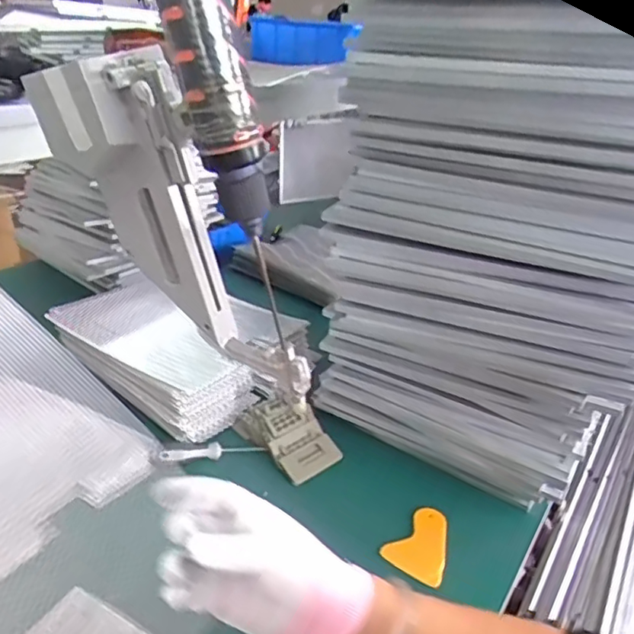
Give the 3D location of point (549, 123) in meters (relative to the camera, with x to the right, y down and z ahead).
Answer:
(0.206, -0.172, 0.502)

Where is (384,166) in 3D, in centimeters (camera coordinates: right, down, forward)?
(7.0, -15.5, 58.3)

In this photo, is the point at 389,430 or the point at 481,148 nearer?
the point at 481,148

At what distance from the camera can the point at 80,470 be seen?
0.728m

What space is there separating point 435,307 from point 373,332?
9.1 cm

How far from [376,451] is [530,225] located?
40.4 cm

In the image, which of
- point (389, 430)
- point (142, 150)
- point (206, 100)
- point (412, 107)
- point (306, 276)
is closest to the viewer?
point (206, 100)

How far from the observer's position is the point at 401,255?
2.047 feet

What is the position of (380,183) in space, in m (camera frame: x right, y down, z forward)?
(0.067, -0.141, 0.593)

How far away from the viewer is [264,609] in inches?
14.92

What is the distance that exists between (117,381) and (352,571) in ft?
1.775

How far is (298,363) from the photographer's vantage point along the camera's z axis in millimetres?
354

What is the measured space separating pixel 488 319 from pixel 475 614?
29.5 centimetres

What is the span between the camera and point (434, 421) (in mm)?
728

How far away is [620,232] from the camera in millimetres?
505

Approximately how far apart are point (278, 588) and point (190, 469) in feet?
1.304

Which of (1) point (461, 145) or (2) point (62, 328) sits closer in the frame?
(1) point (461, 145)

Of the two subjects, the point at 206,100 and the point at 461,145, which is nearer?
the point at 206,100

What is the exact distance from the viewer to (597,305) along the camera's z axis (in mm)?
554

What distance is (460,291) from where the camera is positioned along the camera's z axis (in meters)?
0.604

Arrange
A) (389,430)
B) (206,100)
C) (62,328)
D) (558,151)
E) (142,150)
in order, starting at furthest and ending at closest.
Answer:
(62,328) → (389,430) → (558,151) → (142,150) → (206,100)

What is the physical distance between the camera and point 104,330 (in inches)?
34.49

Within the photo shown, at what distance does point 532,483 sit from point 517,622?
267mm
